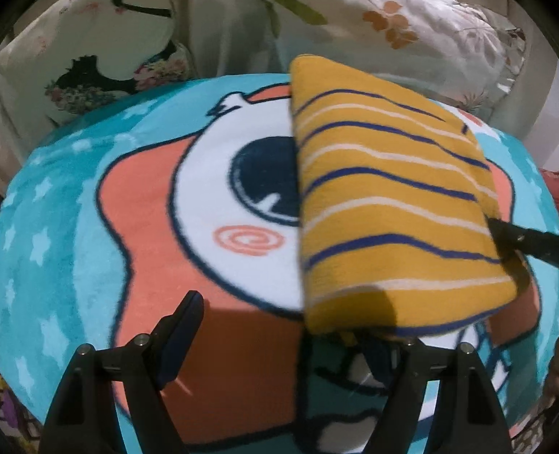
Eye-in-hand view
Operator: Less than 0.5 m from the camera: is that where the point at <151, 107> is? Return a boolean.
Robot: True
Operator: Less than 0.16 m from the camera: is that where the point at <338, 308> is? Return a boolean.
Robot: True
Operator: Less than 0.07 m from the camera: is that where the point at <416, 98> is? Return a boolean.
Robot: False
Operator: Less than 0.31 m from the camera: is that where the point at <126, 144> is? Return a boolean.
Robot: True
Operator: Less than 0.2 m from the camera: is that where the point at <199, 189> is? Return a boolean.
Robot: True
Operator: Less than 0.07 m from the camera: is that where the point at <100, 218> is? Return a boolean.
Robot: False
